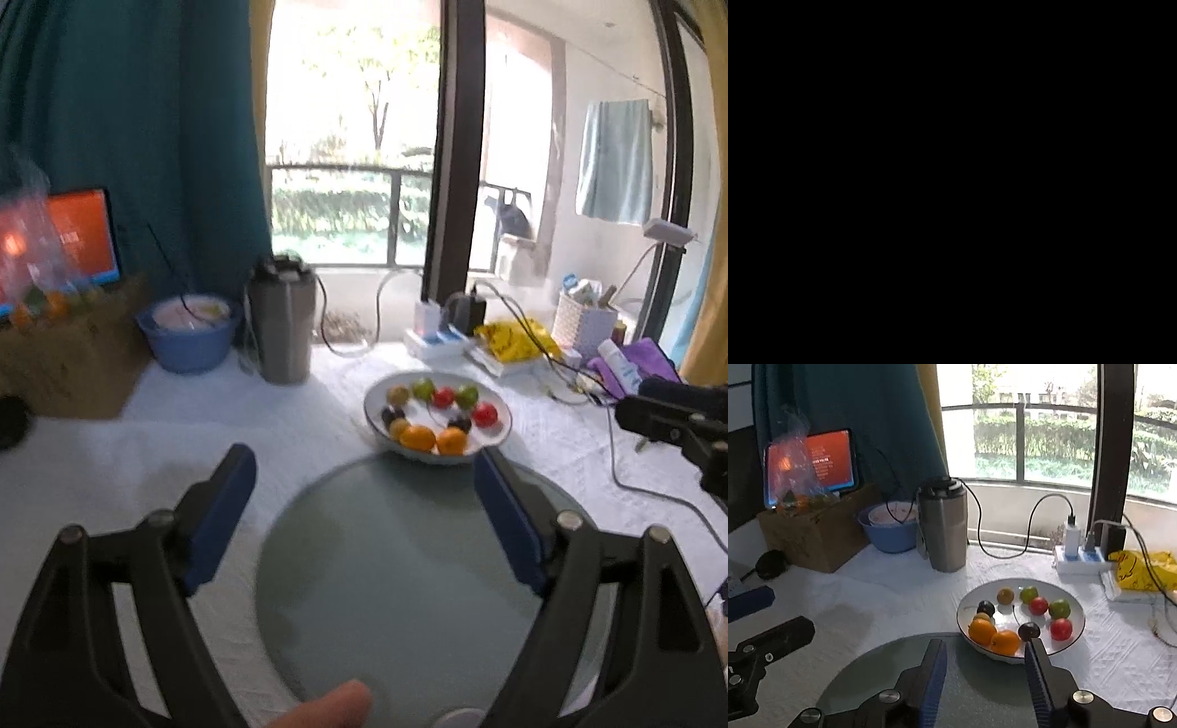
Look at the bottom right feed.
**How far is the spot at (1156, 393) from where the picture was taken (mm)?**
1312 millimeters.

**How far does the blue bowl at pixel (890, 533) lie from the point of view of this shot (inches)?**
21.9 inches.

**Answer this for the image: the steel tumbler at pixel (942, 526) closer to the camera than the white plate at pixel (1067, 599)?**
No.

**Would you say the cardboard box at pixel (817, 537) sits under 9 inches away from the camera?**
No.

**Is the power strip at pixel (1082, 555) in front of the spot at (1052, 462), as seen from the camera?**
Yes.

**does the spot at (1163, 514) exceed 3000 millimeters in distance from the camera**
No.

